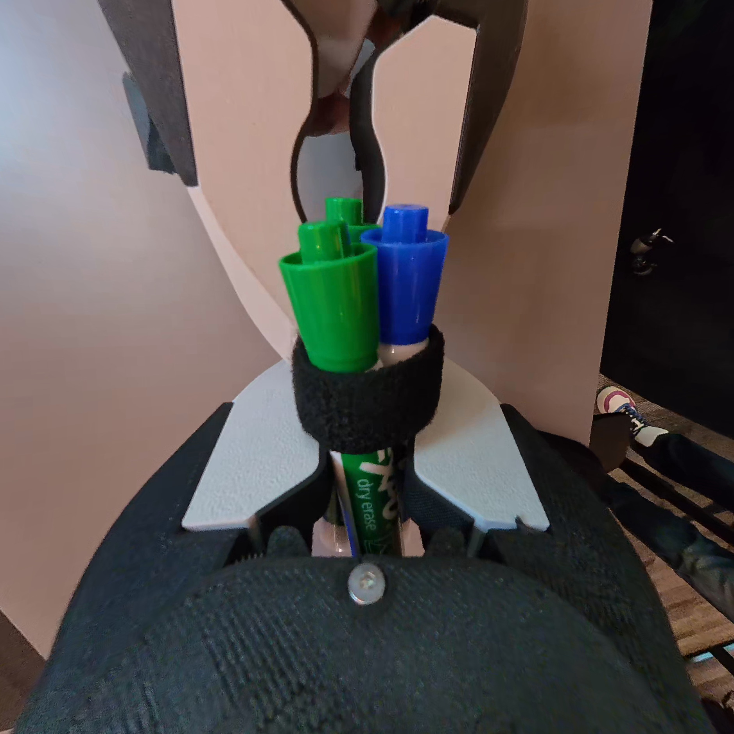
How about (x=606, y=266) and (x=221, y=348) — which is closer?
(x=221, y=348)

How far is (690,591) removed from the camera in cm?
193.1

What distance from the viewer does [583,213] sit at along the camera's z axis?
0.234 metres

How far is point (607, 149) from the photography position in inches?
8.70

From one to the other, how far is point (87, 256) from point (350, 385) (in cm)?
22.6

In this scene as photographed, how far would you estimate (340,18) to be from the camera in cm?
8.3

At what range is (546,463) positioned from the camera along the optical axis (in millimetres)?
75

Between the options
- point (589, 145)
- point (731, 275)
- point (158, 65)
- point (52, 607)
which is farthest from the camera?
point (52, 607)

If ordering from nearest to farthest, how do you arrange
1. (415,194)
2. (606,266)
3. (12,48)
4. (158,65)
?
1. (158,65)
2. (415,194)
3. (12,48)
4. (606,266)

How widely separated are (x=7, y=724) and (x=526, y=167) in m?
0.699

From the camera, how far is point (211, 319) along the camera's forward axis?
0.219 m

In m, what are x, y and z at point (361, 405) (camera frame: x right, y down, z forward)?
(-0.001, 0.008, 0.064)

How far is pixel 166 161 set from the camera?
0.298ft

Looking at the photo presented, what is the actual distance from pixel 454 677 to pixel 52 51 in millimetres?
290

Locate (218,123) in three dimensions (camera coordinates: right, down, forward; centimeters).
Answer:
(-3.2, -5.2, 6.8)

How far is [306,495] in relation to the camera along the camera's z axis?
0.229 ft

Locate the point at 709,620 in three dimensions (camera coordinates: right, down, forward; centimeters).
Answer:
(228.9, 170.0, 209.3)

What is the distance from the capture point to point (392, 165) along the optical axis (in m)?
0.083

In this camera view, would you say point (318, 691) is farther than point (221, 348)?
No

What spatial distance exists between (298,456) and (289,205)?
0.203 ft

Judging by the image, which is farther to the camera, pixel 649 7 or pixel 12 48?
pixel 649 7

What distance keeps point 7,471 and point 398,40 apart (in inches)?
13.72

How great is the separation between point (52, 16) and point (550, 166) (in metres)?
0.292
